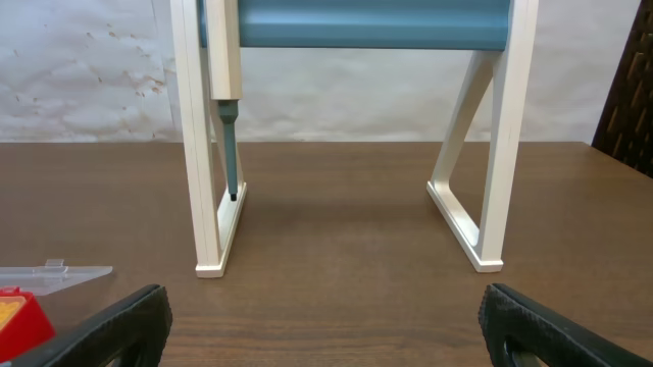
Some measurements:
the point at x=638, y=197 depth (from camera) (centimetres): 47.8
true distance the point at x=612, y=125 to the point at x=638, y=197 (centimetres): 25.4
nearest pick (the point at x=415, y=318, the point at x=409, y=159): point at x=415, y=318
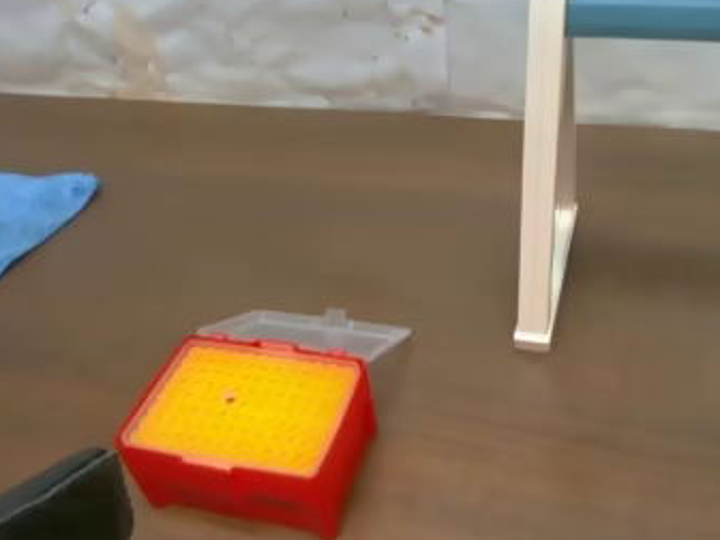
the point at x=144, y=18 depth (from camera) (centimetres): 85.1
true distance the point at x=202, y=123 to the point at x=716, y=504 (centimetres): 67.4
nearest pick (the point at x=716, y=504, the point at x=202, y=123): point at x=716, y=504
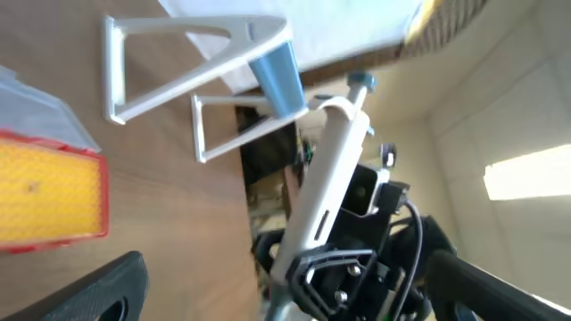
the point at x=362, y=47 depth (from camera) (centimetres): 99.6
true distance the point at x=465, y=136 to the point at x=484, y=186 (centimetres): 60.3
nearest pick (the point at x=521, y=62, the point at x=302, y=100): point at x=302, y=100
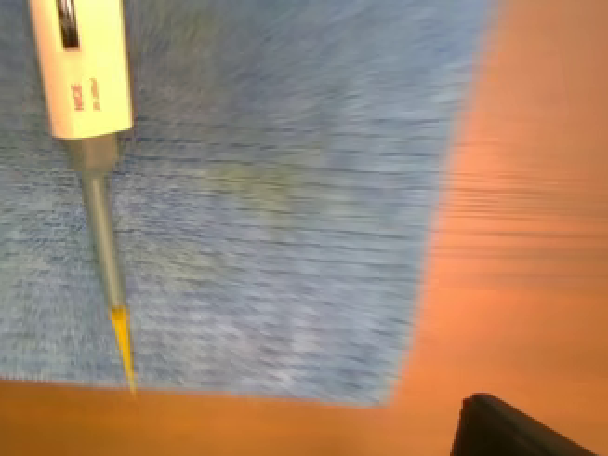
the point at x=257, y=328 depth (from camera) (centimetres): 29.0
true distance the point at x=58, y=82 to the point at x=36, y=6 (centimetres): 2.7
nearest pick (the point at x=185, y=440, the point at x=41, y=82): point at x=41, y=82
